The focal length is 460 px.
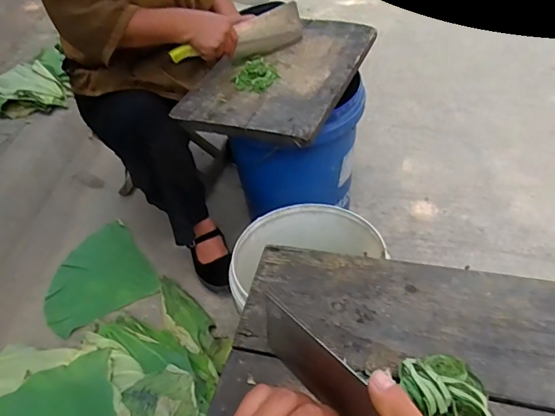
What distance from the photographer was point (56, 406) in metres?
0.774

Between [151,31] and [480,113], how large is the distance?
3.753 ft

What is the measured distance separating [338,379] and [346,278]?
0.461 ft

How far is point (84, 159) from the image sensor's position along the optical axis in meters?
1.510

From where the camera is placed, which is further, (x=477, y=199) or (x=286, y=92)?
(x=477, y=199)

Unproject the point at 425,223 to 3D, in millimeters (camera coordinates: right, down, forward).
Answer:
(384, 41, 1179)

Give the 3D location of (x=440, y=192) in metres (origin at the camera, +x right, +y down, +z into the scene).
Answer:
(0.455, -0.042, 1.270)

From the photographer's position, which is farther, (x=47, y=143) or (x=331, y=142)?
(x=47, y=143)

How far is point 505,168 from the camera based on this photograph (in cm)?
132.7

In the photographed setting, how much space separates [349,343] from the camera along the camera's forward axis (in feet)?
1.394

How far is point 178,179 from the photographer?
92.2cm

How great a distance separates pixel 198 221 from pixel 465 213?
0.693 m

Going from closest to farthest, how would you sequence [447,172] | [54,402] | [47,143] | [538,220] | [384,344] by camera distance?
[384,344]
[54,402]
[538,220]
[447,172]
[47,143]

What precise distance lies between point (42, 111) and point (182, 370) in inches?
43.94

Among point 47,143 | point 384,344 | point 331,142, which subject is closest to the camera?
point 384,344

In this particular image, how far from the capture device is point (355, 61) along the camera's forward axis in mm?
961

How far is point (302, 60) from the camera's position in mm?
984

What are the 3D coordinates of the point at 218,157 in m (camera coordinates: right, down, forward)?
(-0.182, -0.154, 1.395)

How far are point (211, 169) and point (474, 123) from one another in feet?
2.815

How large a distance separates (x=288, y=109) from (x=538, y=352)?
593 millimetres

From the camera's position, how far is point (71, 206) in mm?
1370

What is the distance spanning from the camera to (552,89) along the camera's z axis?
1609 millimetres

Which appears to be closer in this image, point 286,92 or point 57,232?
point 286,92
